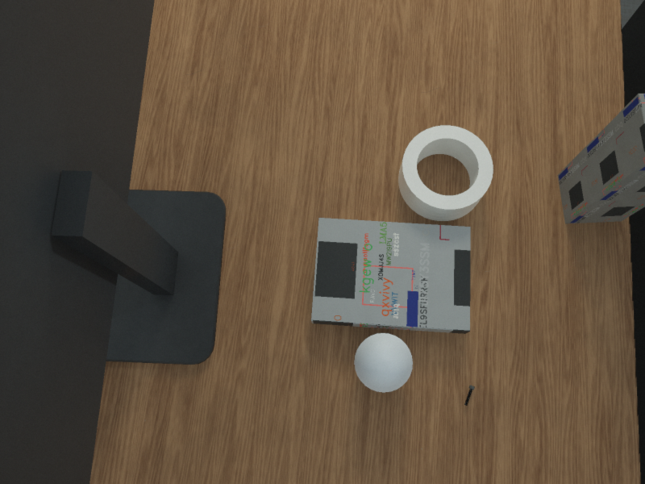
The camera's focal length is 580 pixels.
### Compare the book @ (393, 276) with the monitor @ (86, 233): which one is closer to the camera?
monitor

### distance camera the ball @ (383, 362)
Measure in m.
0.638

### Guess how far point (384, 115) is from the lens. Measure in m.
0.789

### Tell me how far into the scene point (143, 341) sits, measured from the camera. Measure in m.
0.706

